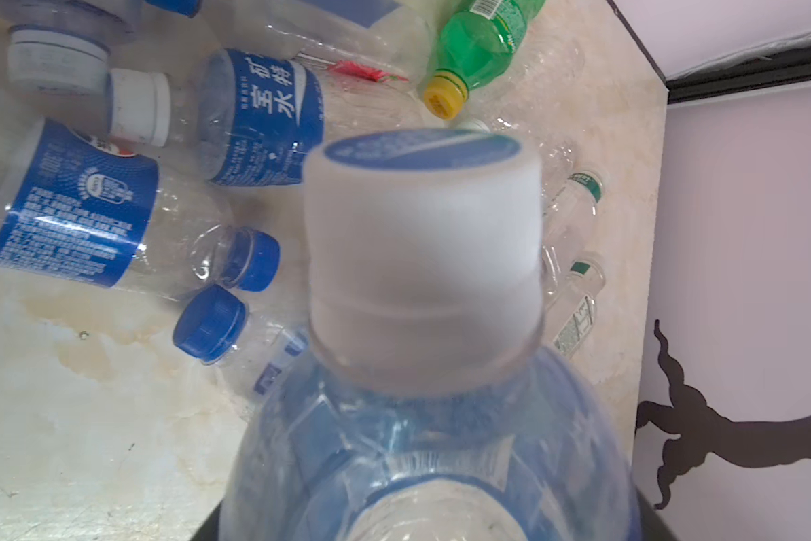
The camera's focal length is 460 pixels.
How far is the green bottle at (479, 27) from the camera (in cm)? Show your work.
True size ≈ 5.4 cm
Edges: (454, 13), (516, 48)
Size in pixels = sqrt((516 - 454)^2 + (48 - 13)^2) = 71 px
Depth = focal length * true size / size in pixels = 460 * 5.4 / 71 = 35.0 cm
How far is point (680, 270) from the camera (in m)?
0.727
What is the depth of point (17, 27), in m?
0.175
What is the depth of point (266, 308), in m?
0.278
